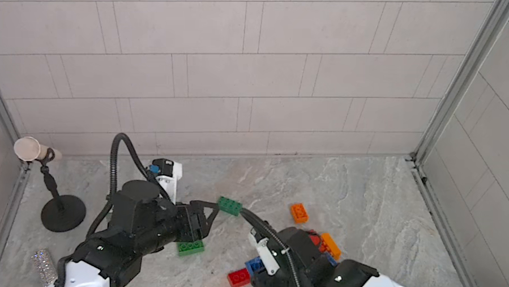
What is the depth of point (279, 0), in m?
0.91
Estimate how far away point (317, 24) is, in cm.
95.0
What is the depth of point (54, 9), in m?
0.92
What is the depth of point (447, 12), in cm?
93.1
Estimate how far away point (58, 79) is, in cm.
104.7
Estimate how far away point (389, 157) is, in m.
1.21
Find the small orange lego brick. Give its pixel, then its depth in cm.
(300, 216), 106.4 cm
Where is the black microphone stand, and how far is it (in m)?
(63, 213), 1.066 m
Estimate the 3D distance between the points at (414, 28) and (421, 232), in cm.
48.8
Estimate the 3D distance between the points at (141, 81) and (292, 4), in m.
0.40
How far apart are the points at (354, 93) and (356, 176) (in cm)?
22.8
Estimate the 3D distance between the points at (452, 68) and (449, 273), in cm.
49.5
